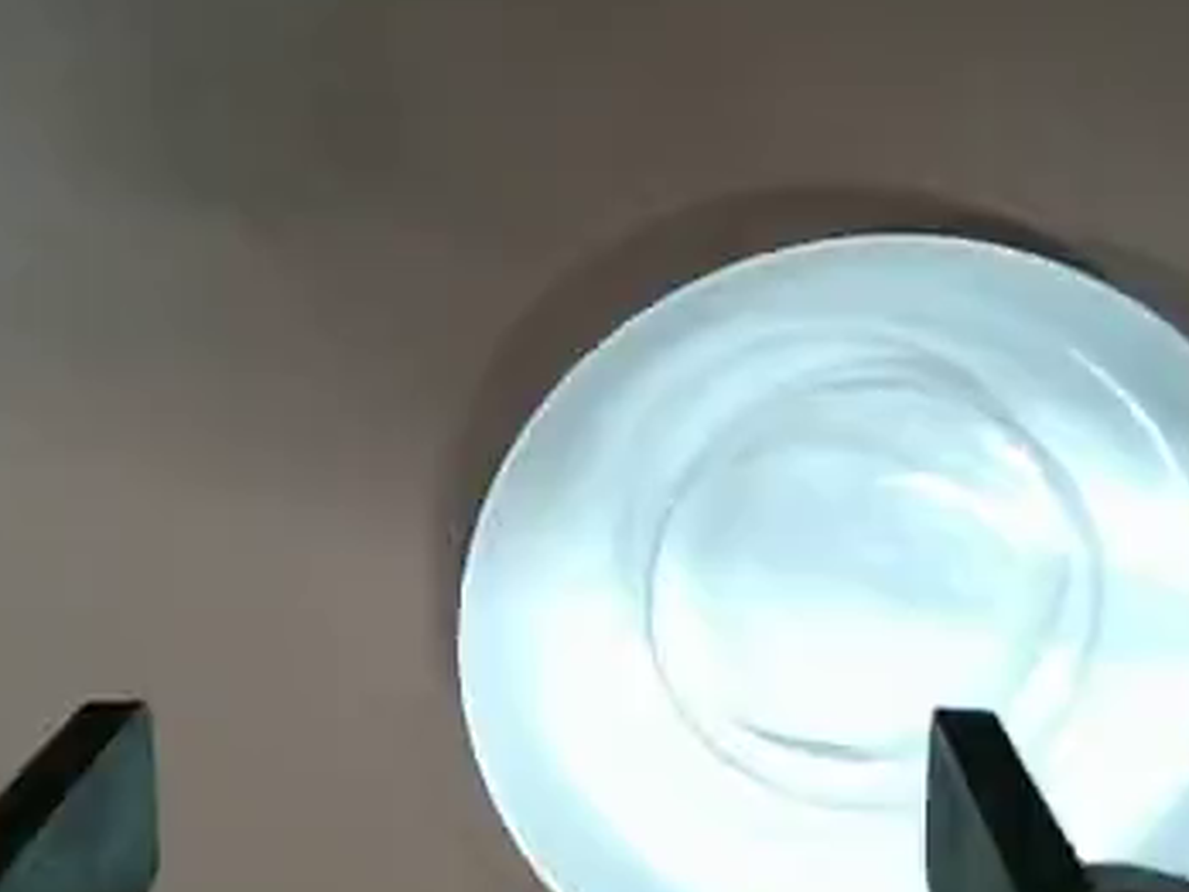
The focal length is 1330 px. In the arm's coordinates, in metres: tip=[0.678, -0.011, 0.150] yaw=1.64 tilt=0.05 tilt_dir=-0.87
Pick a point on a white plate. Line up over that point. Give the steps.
White plate: at (872, 483)
Spot straight below the gripper: (617, 430)
Offset right in the image: about 0.057 m
Offset up in the image: about -0.014 m
Image right, in the arm's axes = (cos(yaw), sin(yaw)) = (cos(1.64), sin(1.64)) = (-0.069, 0.998)
Image up, in the arm's axes = (-sin(yaw), cos(yaw)) = (-0.998, -0.069)
Move = offset right * image right + offset up * image up = 0.057 * (-0.069, 0.998) + (-0.014) * (-0.998, -0.069) = (0.010, 0.058) m
Goal = tip + move = (0.678, -0.011) + (0.010, 0.058) = (0.688, 0.047) m
Length of the move = sqrt(0.010^2 + 0.058^2) = 0.059 m
Already lined up (within 0.02 m)? 0.059 >= 0.02, so no
